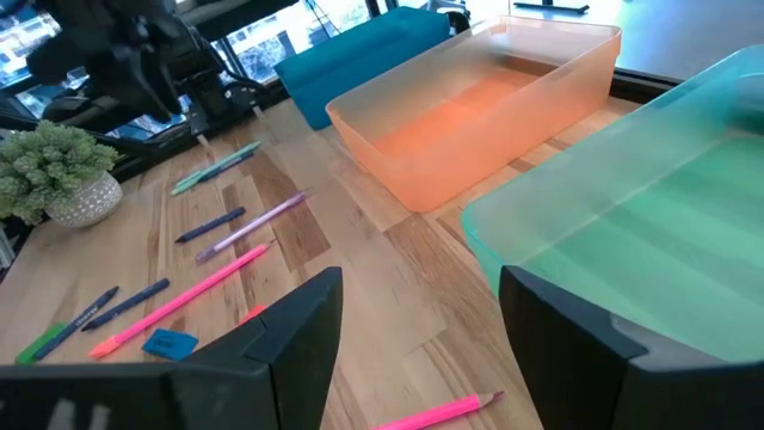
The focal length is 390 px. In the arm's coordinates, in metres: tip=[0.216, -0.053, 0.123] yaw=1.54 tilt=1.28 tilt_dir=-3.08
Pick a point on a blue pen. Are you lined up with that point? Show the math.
Blue pen: pixel (75, 324)
Going straight down, the gripper lands: below the image
Error right in the image ≈ -0.388 m
Error up in the image ≈ 0.162 m
Image right, in the arm's axes = (cos(yaw), sin(yaw)) = (cos(1.54), sin(1.54)) = (0.031, 1.000)
Image up, in the arm's axes = (-sin(yaw), cos(yaw)) = (-1.000, 0.031)
Move = error right * image right + error up * image up = -0.388 * (0.031, 1.000) + 0.162 * (-1.000, 0.031) = (-0.174, -0.383) m
Target = tip + move = (0.216, -0.053) + (-0.174, -0.383) = (0.042, -0.436) m
Length of the move = sqrt((-0.174)^2 + (-0.383)^2) = 0.421 m
Lined up (within 0.02 m)? 0.421 >= 0.02, so no
